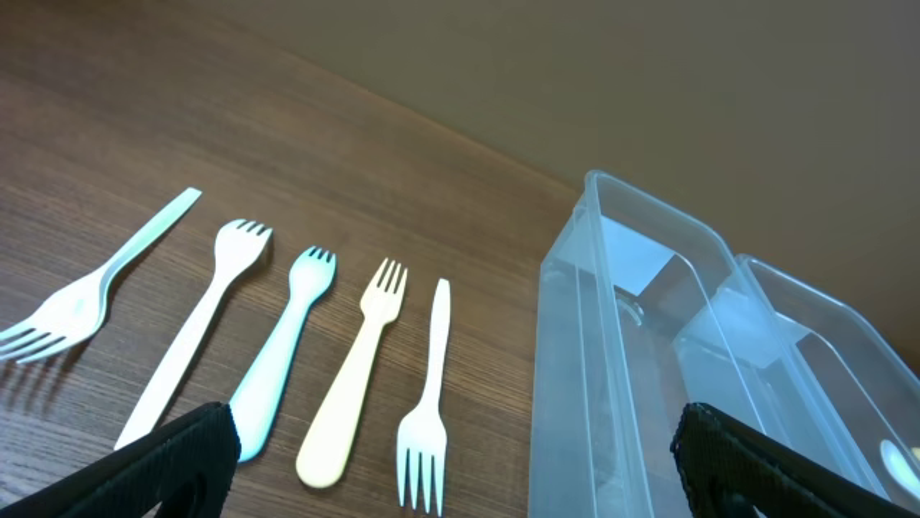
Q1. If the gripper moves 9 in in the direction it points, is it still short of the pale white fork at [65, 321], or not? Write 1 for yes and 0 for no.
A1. 0

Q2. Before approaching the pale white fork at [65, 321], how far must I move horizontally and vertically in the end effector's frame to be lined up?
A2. 183 mm to the left, then 48 mm down

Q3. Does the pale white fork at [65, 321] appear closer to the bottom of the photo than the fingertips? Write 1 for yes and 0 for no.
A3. 0

